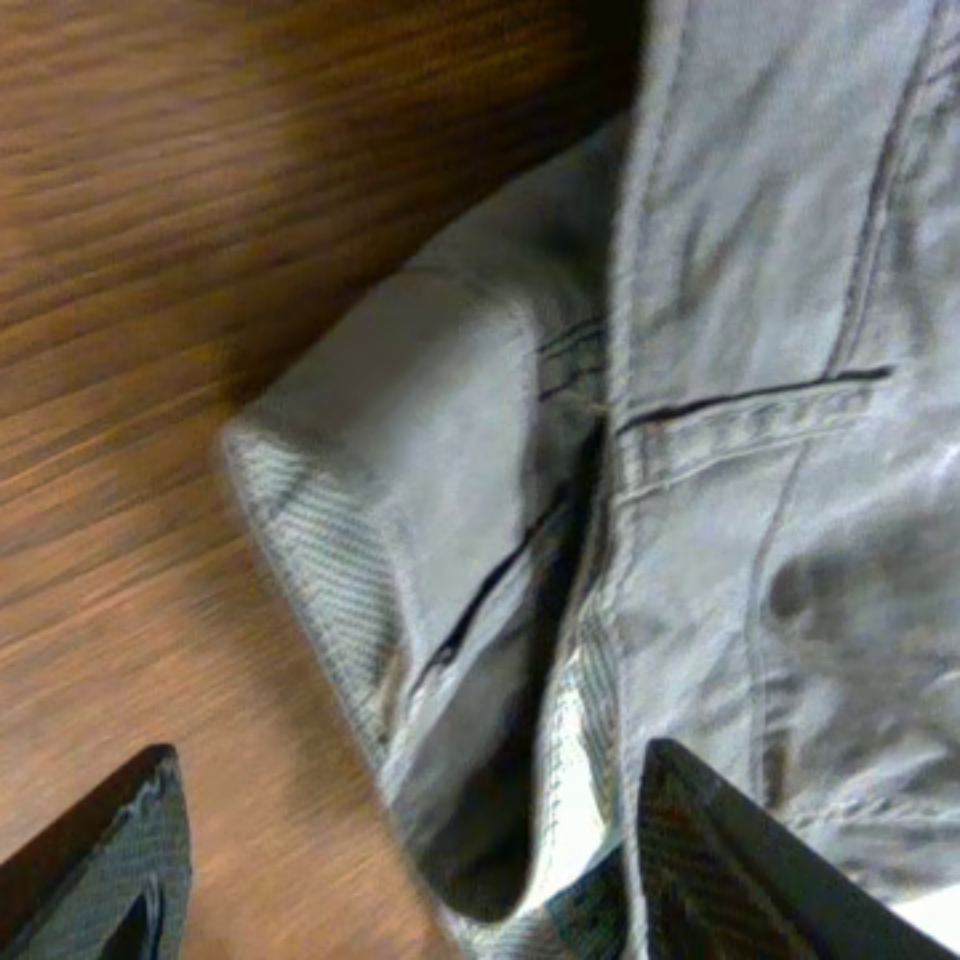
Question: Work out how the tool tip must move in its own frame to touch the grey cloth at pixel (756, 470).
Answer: Right: 58 mm, then up: 9 mm, then forward: 62 mm

